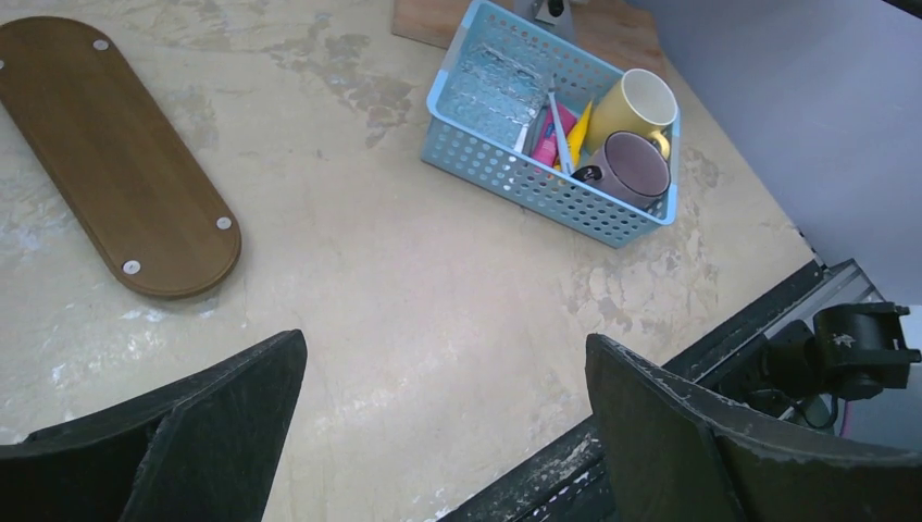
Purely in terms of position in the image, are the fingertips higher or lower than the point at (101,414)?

In the image, the fingertips appear higher than the point at (101,414).

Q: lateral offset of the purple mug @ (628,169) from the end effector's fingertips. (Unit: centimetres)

Approximately 18.8 cm to the right.

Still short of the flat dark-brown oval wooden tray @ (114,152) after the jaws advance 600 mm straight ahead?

no

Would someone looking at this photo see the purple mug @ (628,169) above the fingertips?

Yes.

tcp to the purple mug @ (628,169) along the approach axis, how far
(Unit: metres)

Around 0.347 m forward.

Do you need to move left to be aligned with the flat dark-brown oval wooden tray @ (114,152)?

yes

